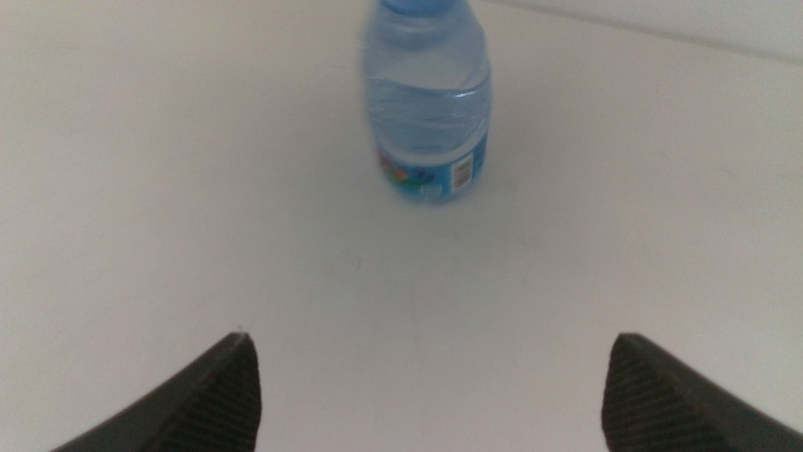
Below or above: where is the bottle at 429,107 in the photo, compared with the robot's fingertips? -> In the photo, the bottle at 429,107 is above the robot's fingertips.
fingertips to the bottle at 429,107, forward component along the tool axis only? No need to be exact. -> 17 centimeters along the approach axis.
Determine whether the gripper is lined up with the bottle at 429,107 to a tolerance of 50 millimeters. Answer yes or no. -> yes
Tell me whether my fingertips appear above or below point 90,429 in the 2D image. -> The fingertips appear above point 90,429 in the 2D image.
